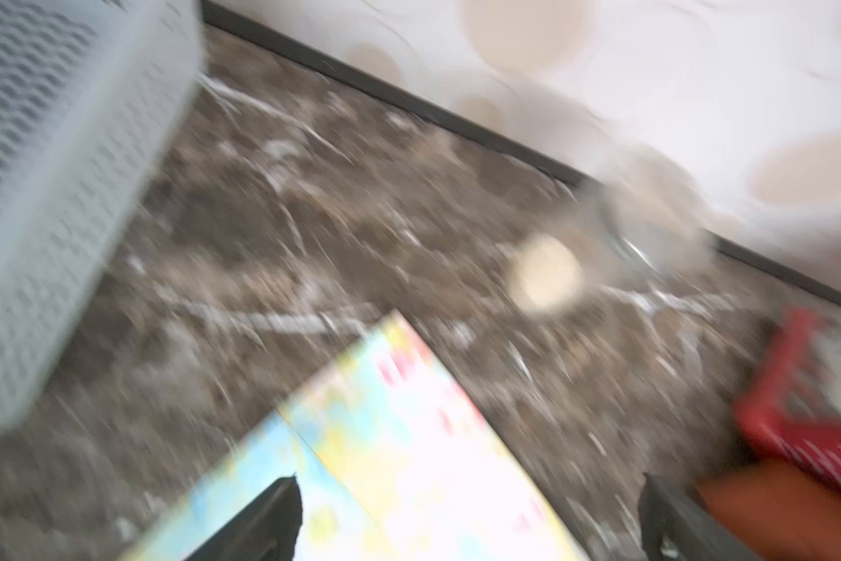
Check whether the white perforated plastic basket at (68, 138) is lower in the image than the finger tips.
no
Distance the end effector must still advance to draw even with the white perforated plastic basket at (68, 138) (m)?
approx. 0.11 metres
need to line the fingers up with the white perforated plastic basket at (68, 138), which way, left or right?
left
